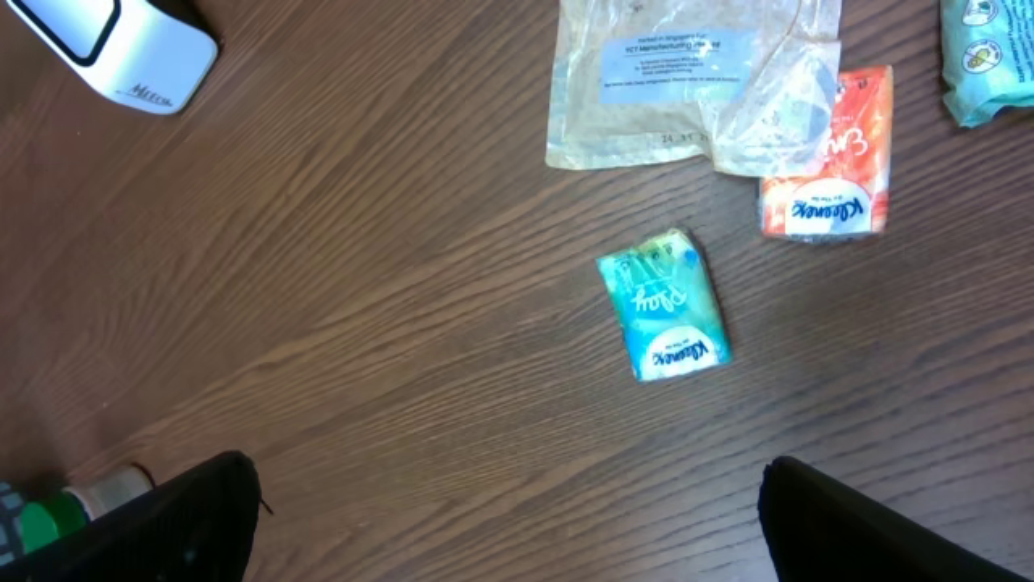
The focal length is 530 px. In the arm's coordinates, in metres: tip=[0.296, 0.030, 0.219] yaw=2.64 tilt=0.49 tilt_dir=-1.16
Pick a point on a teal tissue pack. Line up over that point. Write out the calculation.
Teal tissue pack: pixel (655, 274)
Spot straight below the gripper: (658, 310)
Gap right in the image ≈ -0.003 m
Gap up in the image ≈ 0.019 m
Image right, in the arm's axes = (cos(yaw), sin(yaw)) = (cos(2.64), sin(2.64)) = (-0.877, 0.481)
Image up, in the arm's axes = (-sin(yaw), cos(yaw)) = (-0.481, -0.877)
Move = gap right × image right + gap up × image up = -0.003 × (-0.877, 0.481) + 0.019 × (-0.481, -0.877) = (-0.007, -0.018) m
Goal = tip + move = (0.296, 0.030) + (-0.007, -0.018) = (0.289, 0.012) m
Length of the move = √((-0.007)² + (-0.018)²) = 0.019 m
Lined up to begin with (within 0.02 m)? 0.019 < 0.02, so yes
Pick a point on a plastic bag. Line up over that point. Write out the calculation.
Plastic bag: pixel (695, 78)
Spot straight below the gripper: (658, 310)
Gap right in the image ≈ 0.012 m
Gap up in the image ≈ 0.116 m
Image right, in the arm's axes = (cos(yaw), sin(yaw)) = (cos(2.64), sin(2.64)) = (-0.877, 0.481)
Image up, in the arm's axes = (-sin(yaw), cos(yaw)) = (-0.481, -0.877)
Move = gap right × image right + gap up × image up = 0.012 × (-0.877, 0.481) + 0.116 × (-0.481, -0.877) = (-0.066, -0.096) m
Goal = tip + move = (0.296, 0.030) + (-0.066, -0.096) = (0.230, -0.066) m
Length of the move = √((-0.066)² + (-0.096)²) = 0.116 m
Lined up to begin with (within 0.02 m)? 0.116 ≥ 0.02, so no
